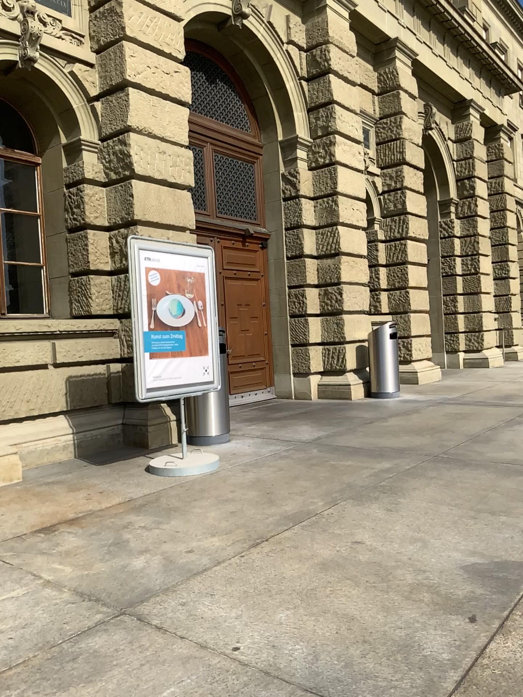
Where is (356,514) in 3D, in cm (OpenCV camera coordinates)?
(60, 108, 362)

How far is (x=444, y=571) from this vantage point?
272cm

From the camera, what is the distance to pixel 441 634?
7.24 feet

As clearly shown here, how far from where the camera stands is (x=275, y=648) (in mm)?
2186

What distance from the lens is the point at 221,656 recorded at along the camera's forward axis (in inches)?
84.7

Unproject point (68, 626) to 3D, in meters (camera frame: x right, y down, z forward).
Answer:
(-0.80, 1.19, 2.43)

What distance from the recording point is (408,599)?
98.2 inches

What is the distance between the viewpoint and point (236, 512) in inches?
152

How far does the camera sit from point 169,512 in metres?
3.92

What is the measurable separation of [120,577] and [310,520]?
124 cm

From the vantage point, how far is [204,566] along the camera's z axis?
117 inches

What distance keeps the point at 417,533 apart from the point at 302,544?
64 centimetres

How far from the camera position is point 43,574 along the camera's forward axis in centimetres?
292

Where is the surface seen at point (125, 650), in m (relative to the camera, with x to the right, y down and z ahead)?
(-0.52, 1.19, 2.23)
